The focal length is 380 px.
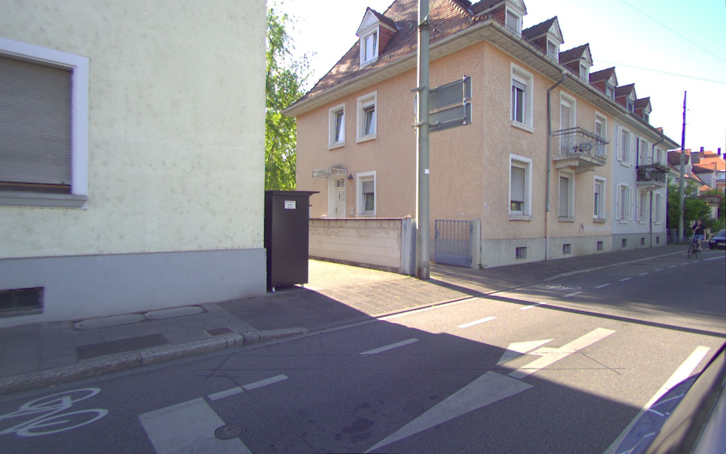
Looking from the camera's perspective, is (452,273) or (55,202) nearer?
(55,202)

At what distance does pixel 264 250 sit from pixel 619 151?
21671 mm

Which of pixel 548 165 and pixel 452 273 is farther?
pixel 548 165

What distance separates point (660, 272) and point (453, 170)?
744 cm

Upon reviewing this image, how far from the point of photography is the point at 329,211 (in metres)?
18.6

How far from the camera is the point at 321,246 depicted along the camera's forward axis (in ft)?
43.0

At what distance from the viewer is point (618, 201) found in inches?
820

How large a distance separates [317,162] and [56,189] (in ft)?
47.5

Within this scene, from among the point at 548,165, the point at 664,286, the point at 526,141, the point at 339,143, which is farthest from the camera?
the point at 339,143

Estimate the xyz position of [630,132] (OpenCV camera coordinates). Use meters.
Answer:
(16.22, -5.17, 22.36)

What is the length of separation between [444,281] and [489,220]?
3996 mm

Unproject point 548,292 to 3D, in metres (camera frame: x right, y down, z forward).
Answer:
(4.27, 1.51, 8.43)

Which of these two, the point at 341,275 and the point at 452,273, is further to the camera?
the point at 452,273

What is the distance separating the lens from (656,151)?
25.5 m

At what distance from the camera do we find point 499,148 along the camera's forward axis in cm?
1273

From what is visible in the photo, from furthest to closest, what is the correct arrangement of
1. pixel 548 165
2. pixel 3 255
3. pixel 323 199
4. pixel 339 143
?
1. pixel 323 199
2. pixel 339 143
3. pixel 548 165
4. pixel 3 255

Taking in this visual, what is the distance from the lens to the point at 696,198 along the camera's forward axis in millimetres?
31433

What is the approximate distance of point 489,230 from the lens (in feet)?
40.6

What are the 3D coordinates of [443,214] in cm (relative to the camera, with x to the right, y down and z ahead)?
(303, -28, 1330)

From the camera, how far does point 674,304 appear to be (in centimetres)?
723

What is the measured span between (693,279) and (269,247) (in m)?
11.9

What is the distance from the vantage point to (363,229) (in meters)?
11.3

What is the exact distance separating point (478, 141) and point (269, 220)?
7798 mm
